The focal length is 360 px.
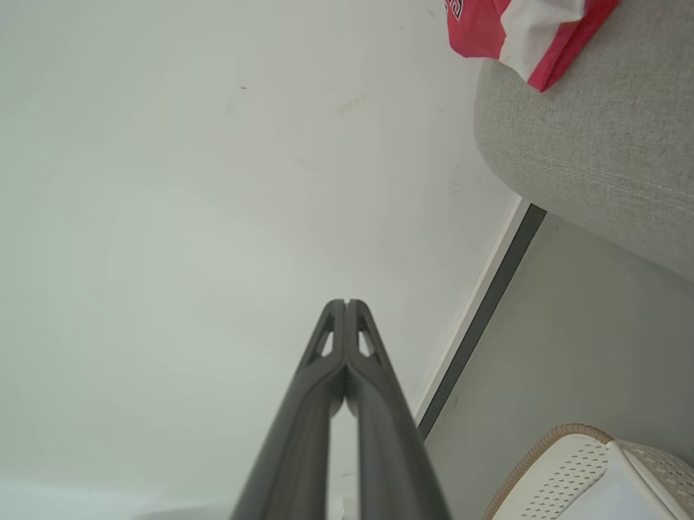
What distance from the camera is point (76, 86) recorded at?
53.7cm

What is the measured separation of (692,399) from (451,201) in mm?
453

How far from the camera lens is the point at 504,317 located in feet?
2.472

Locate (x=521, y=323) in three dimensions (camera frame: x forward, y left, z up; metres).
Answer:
(0.701, -0.353, -0.130)

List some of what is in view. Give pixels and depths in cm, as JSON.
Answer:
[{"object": "seat", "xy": [648, 144], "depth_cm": 18.0}]

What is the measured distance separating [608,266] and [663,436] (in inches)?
10.00

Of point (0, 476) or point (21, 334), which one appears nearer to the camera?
point (21, 334)

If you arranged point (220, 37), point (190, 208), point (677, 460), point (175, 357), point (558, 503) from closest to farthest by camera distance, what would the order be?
point (677, 460), point (558, 503), point (220, 37), point (190, 208), point (175, 357)

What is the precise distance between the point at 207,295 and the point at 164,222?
158mm

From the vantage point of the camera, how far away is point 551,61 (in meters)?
0.226

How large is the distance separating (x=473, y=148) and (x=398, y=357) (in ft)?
1.523

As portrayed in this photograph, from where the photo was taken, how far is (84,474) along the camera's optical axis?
84.2cm

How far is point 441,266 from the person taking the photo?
2.369ft

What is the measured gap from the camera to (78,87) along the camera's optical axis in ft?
1.766

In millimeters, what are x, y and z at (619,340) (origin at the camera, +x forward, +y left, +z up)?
(499, -404, -119)

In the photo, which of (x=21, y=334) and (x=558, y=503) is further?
(x=21, y=334)

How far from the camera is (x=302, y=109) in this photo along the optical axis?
0.586 metres

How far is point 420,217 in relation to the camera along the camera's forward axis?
67.7 centimetres
